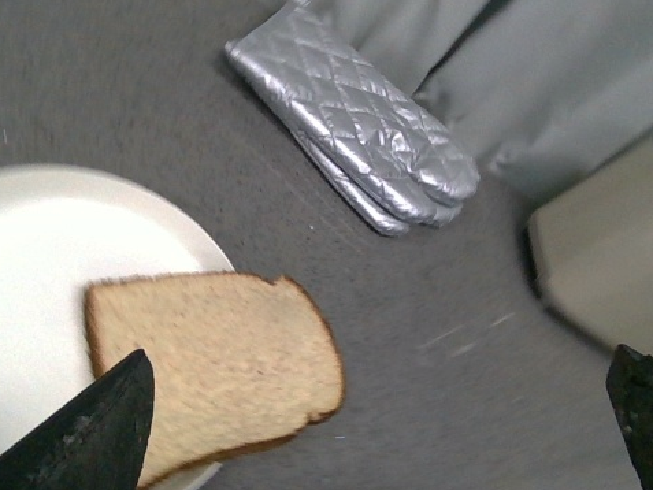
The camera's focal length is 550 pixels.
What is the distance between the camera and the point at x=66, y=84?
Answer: 356 millimetres from the camera.
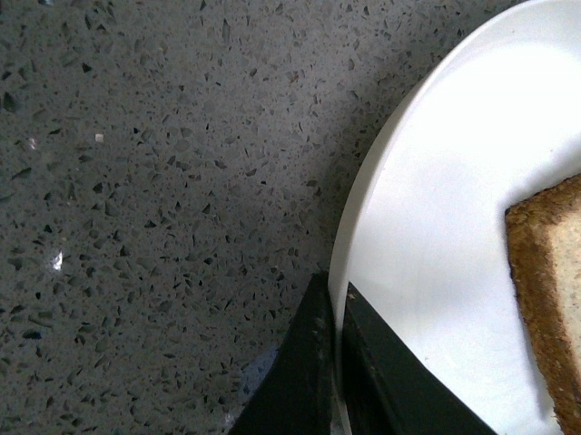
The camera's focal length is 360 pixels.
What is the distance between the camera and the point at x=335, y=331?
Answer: 85 millimetres from the camera.
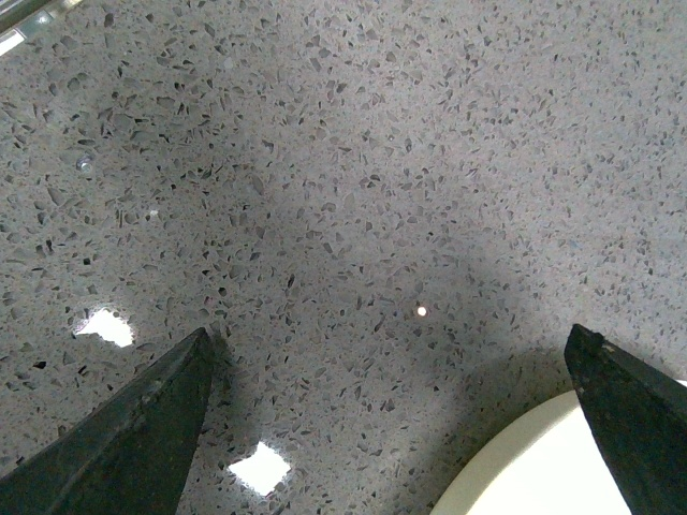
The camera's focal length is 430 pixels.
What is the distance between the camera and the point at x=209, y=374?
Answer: 98 millimetres from the camera.
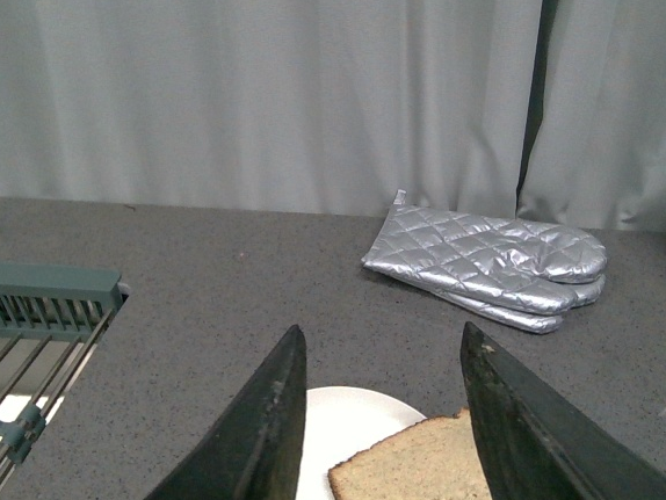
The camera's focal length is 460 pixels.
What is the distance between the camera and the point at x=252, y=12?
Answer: 524 millimetres from the camera.
